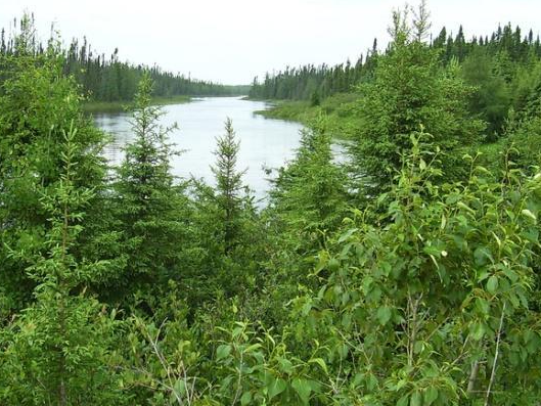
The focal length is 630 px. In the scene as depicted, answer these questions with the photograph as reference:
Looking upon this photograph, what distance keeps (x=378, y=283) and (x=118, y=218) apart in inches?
425

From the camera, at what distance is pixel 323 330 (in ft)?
13.0

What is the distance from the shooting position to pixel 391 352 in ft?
12.1

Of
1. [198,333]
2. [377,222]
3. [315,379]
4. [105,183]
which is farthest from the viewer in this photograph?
[105,183]

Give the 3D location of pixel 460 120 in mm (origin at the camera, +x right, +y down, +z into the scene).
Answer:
(4956, -2185, 17235)

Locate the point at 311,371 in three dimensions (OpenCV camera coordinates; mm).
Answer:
(219, 934, 3564)

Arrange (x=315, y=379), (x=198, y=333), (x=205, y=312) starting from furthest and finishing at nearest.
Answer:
(x=205, y=312) > (x=198, y=333) > (x=315, y=379)

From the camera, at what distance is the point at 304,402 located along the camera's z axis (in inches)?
112

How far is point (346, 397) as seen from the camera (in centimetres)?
302

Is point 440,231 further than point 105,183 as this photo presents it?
No

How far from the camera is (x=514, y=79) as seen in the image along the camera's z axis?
71.8 metres

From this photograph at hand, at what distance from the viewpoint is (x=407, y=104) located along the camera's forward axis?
1397 cm

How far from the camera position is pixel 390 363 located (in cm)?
370

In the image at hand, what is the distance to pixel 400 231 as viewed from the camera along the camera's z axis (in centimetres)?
337

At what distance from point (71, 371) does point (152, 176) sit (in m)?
8.85

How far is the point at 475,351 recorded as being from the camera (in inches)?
130

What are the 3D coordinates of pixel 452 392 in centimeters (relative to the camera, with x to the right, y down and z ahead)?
(79, 83, 291)

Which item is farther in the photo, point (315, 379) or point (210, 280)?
point (210, 280)

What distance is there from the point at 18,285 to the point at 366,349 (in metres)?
9.99

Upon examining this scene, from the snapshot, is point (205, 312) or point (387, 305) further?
point (205, 312)

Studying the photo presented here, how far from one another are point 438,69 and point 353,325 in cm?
1433

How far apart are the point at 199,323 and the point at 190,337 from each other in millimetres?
1463

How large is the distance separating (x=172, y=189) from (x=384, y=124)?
4808mm
